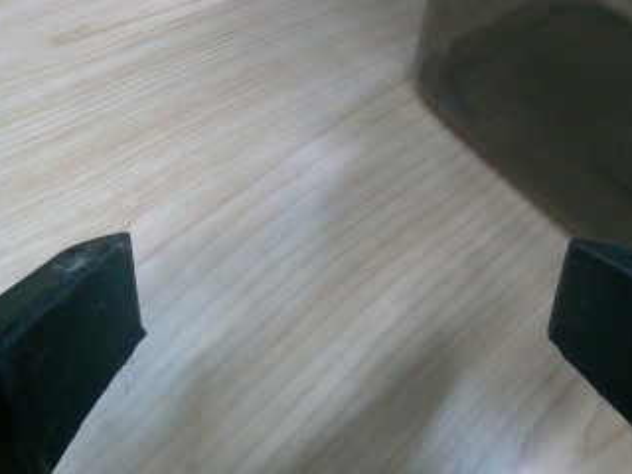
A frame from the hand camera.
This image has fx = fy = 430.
- the spot at (311, 87) observed depth: 17.0 cm
- the spot at (528, 403) depth value: 12.1 cm
- the spot at (392, 133)-the spot at (394, 354) closer to camera: The spot at (394, 354)
- the spot at (158, 214) distance to camera: 13.8 cm
- the spot at (210, 42) ↔ the spot at (311, 87) distance: 4.8 cm
- the spot at (210, 42) camera range: 17.7 cm
